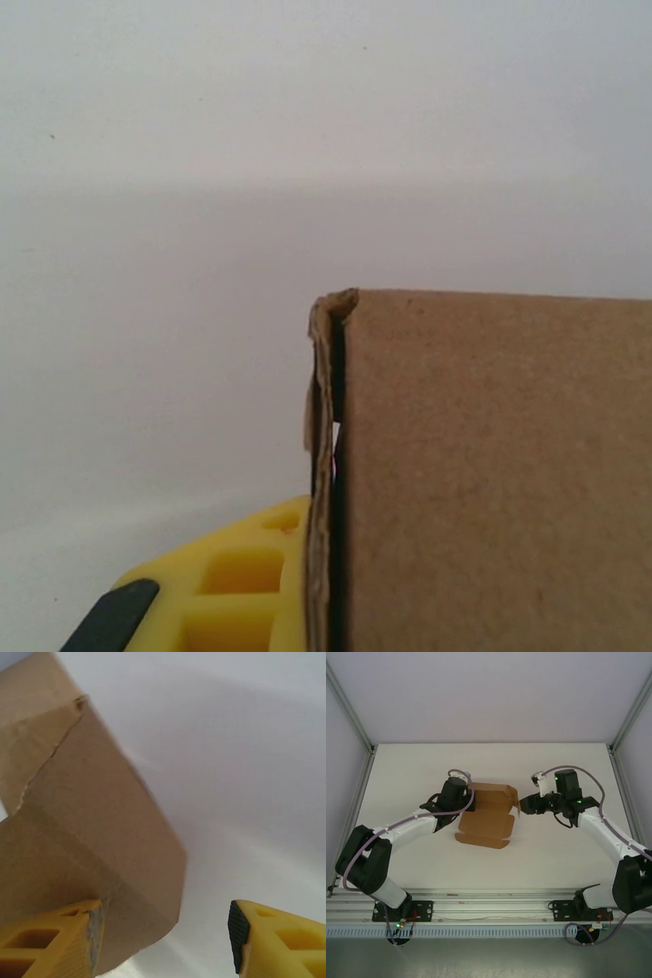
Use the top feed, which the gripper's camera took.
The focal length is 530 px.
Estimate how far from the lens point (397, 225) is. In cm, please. Approximately 28.8 cm.
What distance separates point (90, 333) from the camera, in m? Approximately 0.226 m.
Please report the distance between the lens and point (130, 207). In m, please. Approximately 0.257 m.
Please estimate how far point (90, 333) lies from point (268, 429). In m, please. Approximately 0.086 m.
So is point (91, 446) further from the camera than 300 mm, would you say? No.
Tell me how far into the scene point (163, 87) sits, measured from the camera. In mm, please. Approximately 293 mm.
